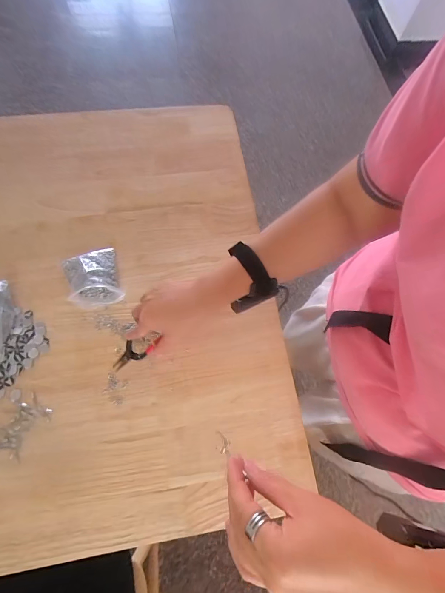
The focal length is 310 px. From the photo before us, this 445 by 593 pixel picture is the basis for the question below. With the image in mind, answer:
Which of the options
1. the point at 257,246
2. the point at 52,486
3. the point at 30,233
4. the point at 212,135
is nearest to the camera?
the point at 257,246

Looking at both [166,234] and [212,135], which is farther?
[212,135]

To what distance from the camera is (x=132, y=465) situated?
45.8cm

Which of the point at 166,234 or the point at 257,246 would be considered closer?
the point at 257,246

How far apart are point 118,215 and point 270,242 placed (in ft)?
1.14

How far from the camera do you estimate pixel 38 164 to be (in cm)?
63.2

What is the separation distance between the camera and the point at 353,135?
154.6 cm

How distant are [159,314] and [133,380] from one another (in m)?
0.15

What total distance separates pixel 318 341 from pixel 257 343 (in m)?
0.12

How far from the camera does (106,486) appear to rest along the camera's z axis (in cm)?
44.8

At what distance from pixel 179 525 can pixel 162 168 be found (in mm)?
621

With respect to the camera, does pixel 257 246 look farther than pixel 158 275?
No

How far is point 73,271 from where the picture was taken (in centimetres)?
53.4

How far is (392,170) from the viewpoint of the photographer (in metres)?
0.26

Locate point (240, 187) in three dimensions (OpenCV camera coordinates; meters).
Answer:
(0.036, -0.221, 0.633)

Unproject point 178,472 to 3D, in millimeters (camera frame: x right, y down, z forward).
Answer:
(-65, 259, 456)

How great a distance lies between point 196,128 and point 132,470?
66.0cm

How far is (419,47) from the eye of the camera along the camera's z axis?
1383 mm

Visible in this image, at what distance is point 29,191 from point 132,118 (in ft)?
0.89

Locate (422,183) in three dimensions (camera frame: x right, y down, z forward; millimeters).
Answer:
(148, -84, 230)

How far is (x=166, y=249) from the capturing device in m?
0.58

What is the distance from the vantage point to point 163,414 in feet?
1.58

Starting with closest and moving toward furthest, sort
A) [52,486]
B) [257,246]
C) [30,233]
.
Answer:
[257,246] → [52,486] → [30,233]
